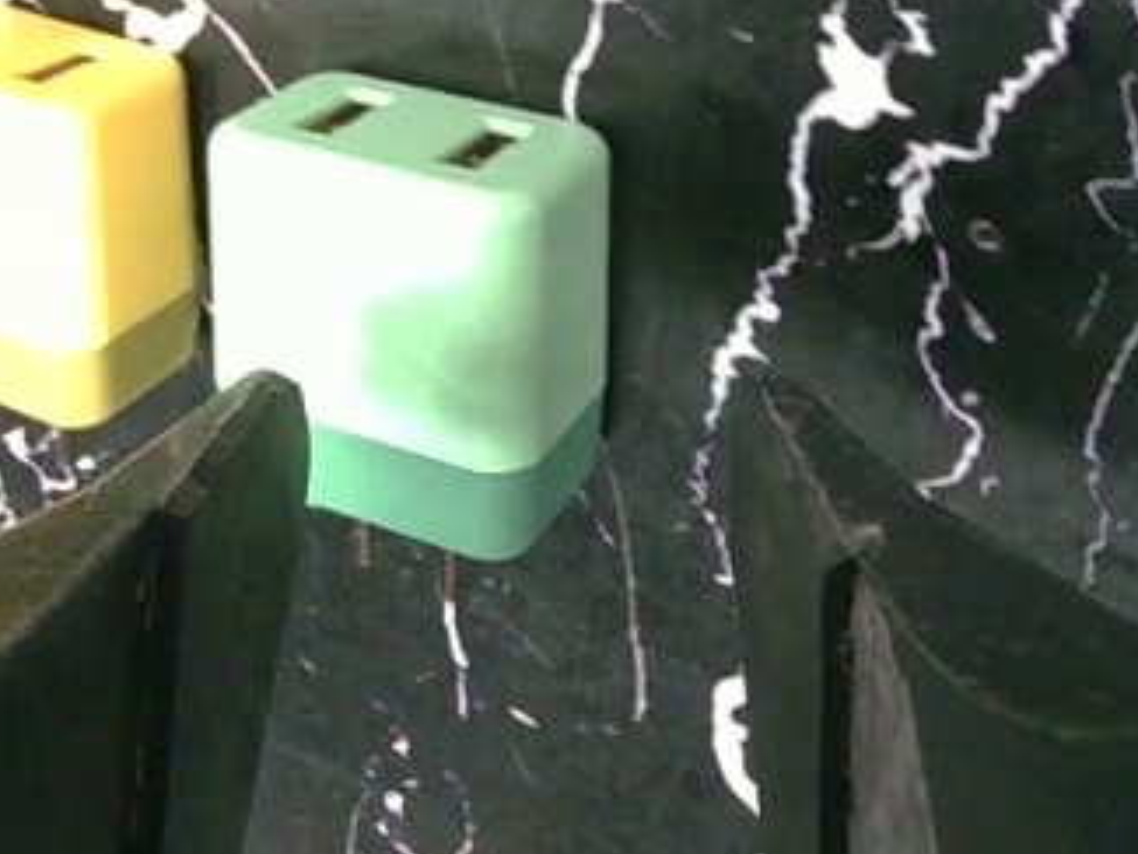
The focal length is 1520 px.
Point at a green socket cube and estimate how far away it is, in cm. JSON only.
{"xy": [404, 194], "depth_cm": 15.6}
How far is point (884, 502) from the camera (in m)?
0.106
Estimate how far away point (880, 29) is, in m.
0.153
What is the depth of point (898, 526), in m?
0.100
